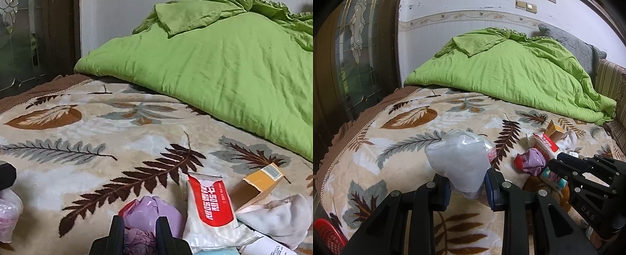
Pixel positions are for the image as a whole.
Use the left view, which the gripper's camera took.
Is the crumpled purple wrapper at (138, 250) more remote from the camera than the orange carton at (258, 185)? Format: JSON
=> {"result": false}
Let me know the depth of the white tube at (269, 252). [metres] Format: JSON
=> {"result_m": 0.146}
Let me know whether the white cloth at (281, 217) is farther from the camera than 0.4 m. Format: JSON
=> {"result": false}
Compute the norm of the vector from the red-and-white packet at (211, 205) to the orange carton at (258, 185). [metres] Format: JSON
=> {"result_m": 0.050}
